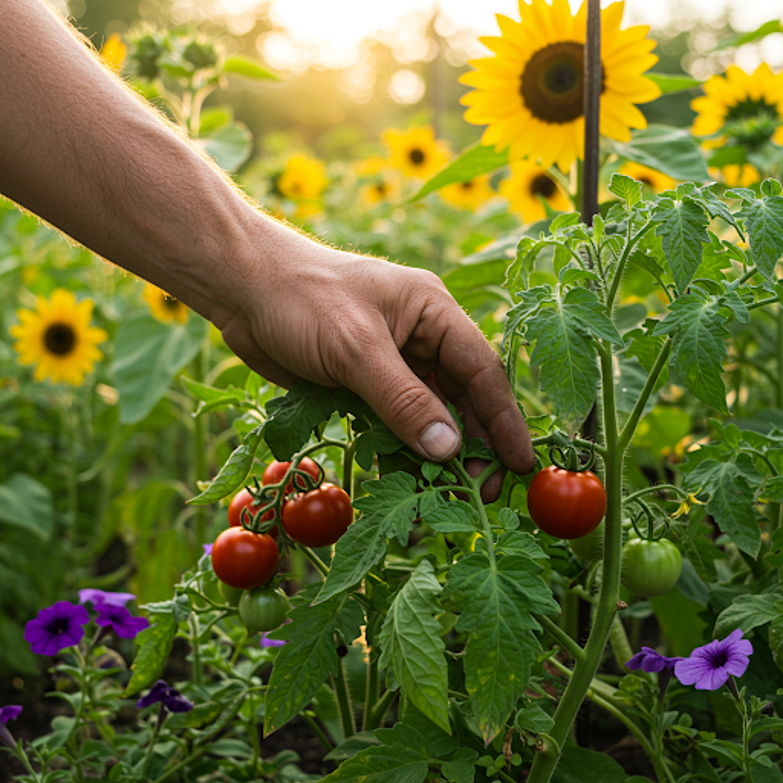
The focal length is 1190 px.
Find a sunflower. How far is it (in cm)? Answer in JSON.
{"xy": [58, 338], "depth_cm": 137.4}
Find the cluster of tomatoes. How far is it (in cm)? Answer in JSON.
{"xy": [262, 548], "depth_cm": 67.0}
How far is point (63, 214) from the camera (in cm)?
69.5
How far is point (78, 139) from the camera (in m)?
0.677
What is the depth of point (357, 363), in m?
0.639
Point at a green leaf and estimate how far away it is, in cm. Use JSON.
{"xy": [497, 630], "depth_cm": 54.0}
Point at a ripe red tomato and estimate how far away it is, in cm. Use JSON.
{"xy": [566, 502], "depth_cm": 60.3}
